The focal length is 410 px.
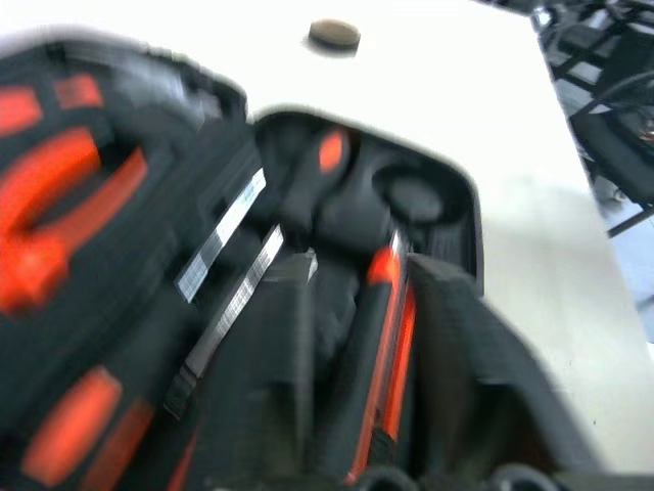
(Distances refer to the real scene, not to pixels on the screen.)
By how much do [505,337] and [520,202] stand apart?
0.235 metres

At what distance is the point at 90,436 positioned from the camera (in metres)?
0.110

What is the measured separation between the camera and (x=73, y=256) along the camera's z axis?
0.464 feet

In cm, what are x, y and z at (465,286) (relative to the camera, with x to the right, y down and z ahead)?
(2.7, 0.8, 7.9)

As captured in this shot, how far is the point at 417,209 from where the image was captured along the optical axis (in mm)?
216

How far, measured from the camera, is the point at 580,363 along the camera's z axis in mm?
195

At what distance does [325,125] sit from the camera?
0.240 m

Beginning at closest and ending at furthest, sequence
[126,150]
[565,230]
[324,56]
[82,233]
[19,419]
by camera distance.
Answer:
[19,419]
[82,233]
[126,150]
[565,230]
[324,56]

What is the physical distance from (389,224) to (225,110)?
4.47 inches

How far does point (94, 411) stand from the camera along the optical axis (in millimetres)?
114

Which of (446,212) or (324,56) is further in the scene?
(324,56)

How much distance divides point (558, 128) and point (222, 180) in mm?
324

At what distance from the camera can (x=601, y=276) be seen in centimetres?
24.1

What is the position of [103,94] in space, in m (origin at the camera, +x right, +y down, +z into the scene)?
(-0.115, -0.080, 0.207)

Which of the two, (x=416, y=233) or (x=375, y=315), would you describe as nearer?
(x=375, y=315)

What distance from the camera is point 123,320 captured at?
134 mm

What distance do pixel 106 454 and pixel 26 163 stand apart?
0.121 m

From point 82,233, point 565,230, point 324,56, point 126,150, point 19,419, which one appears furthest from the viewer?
point 324,56

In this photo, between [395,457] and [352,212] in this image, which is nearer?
[395,457]

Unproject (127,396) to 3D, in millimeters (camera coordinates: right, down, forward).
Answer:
(-60, 45, 120)

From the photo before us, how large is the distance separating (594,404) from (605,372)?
0.071 ft

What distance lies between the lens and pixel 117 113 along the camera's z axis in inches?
7.88

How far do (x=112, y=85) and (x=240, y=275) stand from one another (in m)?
0.139
